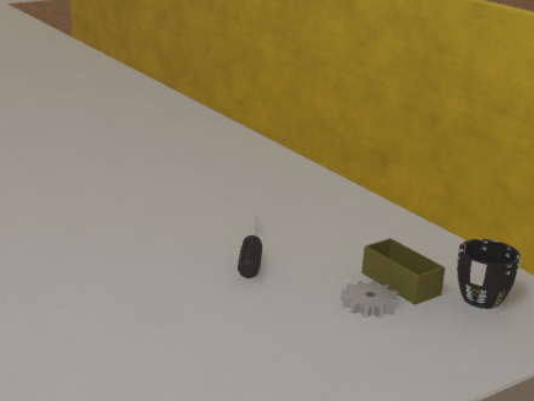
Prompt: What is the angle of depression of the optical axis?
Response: 23°

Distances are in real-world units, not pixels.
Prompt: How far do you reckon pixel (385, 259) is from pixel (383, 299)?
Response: 48 millimetres

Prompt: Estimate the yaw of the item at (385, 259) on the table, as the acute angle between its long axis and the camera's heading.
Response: 37°

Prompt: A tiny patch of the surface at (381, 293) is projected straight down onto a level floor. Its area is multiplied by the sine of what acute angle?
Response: 90°

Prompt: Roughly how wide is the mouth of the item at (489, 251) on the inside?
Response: 48 millimetres

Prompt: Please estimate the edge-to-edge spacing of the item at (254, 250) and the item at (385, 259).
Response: 99 millimetres

